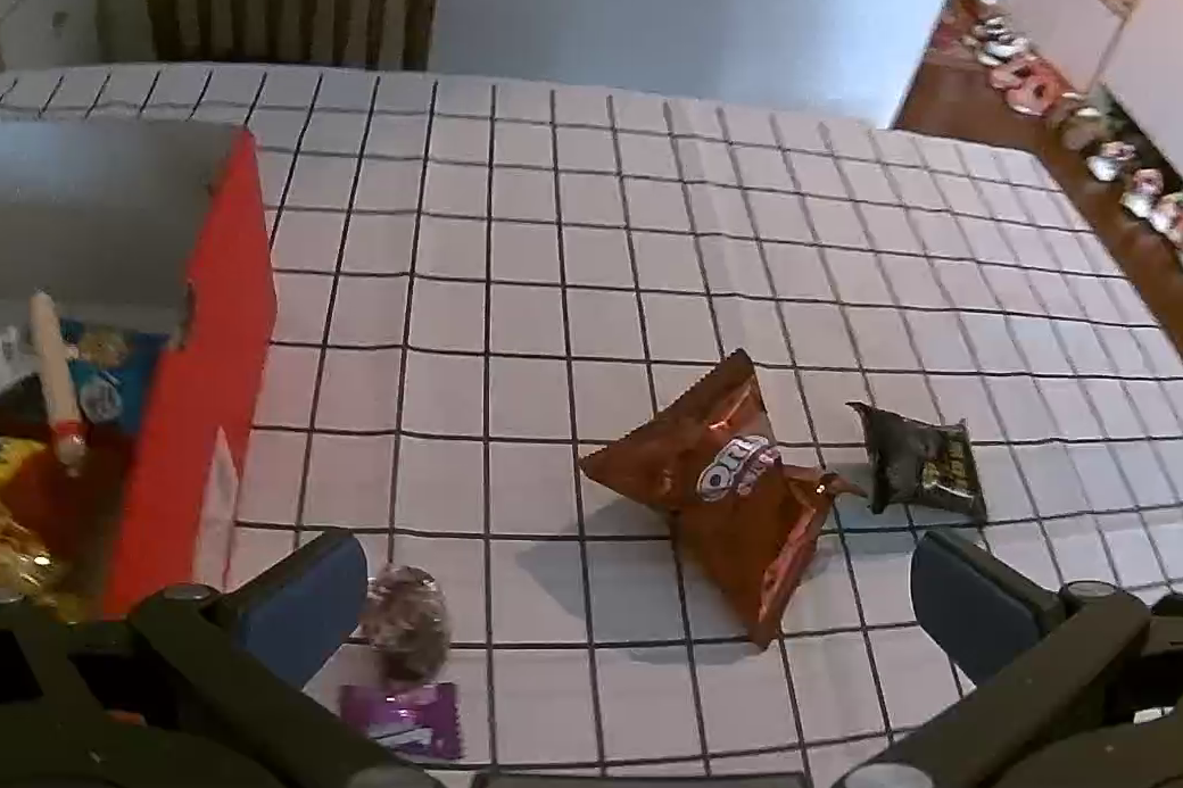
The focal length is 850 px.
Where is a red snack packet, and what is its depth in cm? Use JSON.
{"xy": [703, 461], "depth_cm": 30.7}
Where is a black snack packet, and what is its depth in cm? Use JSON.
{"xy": [918, 461], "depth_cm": 35.4}
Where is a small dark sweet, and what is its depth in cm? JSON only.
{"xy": [406, 630], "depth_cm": 25.7}
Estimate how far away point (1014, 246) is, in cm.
53.1
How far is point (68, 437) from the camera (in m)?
0.237
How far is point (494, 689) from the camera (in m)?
0.279
